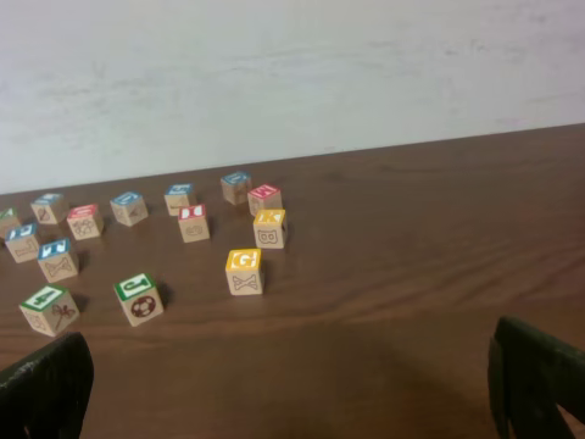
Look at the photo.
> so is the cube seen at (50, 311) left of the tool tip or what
yes
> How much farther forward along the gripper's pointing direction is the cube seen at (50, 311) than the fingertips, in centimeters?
~19.7 cm
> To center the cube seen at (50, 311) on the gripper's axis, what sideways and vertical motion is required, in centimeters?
left 19.7 cm and down 13.9 cm
